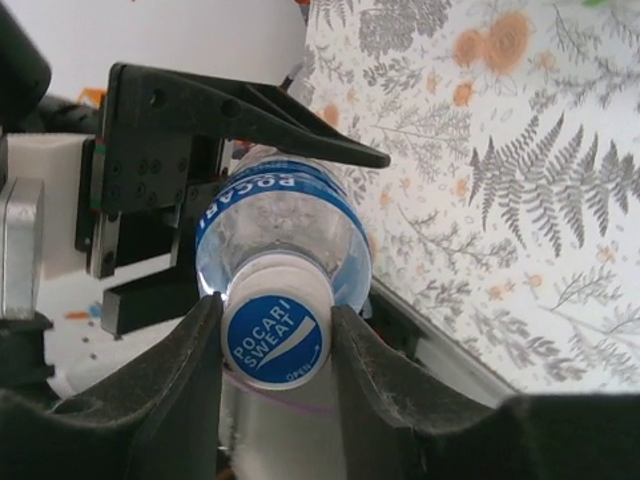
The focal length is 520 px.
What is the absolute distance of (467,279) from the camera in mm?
469

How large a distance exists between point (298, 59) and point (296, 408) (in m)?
0.537

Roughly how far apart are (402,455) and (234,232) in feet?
0.374

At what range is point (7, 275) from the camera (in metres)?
0.164

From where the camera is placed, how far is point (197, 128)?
8.32 inches

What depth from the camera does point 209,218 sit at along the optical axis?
174 mm

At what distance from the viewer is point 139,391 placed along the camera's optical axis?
0.261ft

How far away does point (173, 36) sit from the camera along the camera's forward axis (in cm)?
70.7

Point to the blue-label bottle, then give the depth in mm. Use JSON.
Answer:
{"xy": [297, 225], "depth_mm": 166}

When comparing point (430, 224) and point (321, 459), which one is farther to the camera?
point (321, 459)

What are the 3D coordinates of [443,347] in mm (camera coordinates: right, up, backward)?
(116, -102, -501)

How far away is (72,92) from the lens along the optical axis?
2.204 ft

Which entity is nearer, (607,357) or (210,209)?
(210,209)

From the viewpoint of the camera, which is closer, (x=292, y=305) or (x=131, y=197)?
(x=292, y=305)

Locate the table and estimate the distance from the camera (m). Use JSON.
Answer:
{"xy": [550, 192], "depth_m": 0.392}

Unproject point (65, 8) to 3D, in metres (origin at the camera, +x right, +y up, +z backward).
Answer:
(-0.319, 0.291, -0.635)

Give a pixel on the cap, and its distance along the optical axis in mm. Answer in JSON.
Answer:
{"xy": [273, 339], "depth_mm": 132}

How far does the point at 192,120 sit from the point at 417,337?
38.4 centimetres

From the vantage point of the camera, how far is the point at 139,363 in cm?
9.3

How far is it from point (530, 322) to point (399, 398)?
14.39 inches
